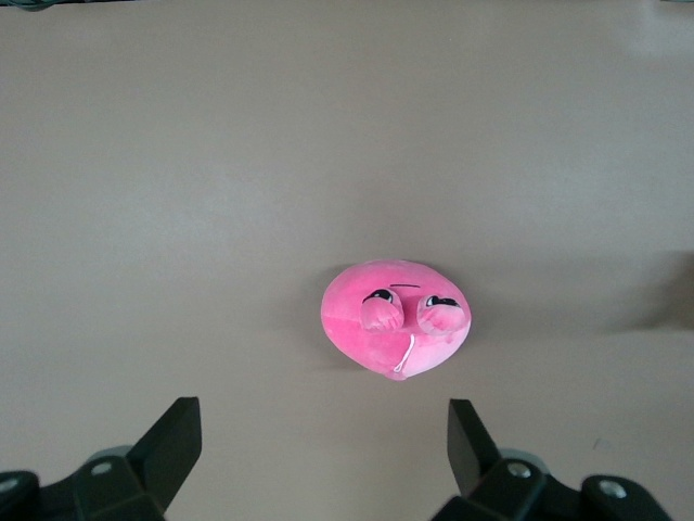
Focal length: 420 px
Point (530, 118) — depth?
I'd estimate 60.2 centimetres.

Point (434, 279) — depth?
I'd estimate 51.2 centimetres.

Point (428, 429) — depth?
I'd estimate 63.6 centimetres.

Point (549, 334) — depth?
I'd estimate 62.5 centimetres.

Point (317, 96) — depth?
I'd estimate 60.0 centimetres.

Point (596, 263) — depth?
I'd estimate 61.7 centimetres.

